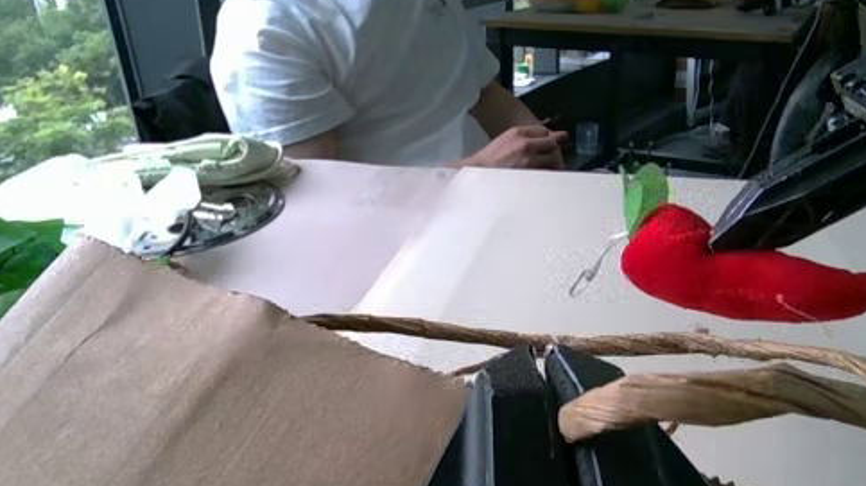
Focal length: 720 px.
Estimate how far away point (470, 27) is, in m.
0.996
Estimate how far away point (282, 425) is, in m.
0.112
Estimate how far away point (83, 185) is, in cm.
61.4
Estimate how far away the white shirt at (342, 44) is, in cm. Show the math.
Actual size ≈ 37.6 cm
Edge pixels: (217, 25), (497, 69)
Size in pixels = √((497 - 217)² + (69 - 25)²) = 283 px
Depth = focal length × actual size / size in pixels = 720 × 37.6 / 283 = 95.7 cm
